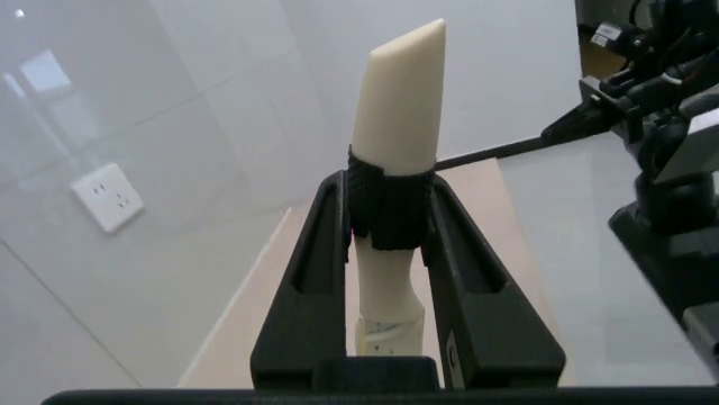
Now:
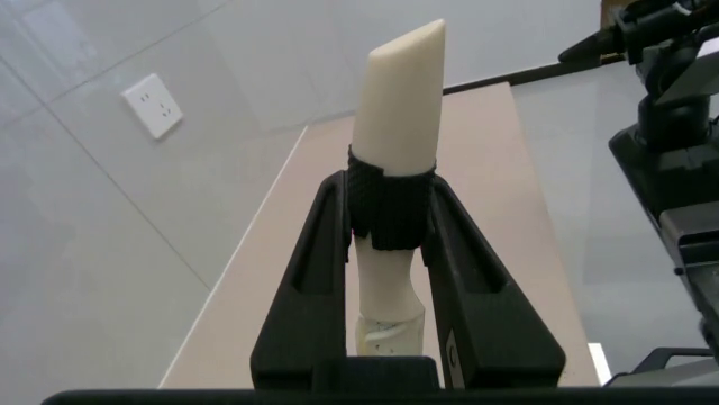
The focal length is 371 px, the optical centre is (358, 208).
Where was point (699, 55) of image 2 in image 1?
[691, 131]
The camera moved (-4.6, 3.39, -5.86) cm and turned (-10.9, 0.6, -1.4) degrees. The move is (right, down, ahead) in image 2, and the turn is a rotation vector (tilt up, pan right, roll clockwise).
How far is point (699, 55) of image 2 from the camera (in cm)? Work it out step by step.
Same point in image 1: (691, 131)
Lens distortion: small
Corrected for the turn = (691, 131) rotated by (10.9, -0.6, 1.4) degrees = (706, 63)
Shift in y = 63 - 55 = 8 px, too small to triangulate
Depth ≈ 48.4 cm
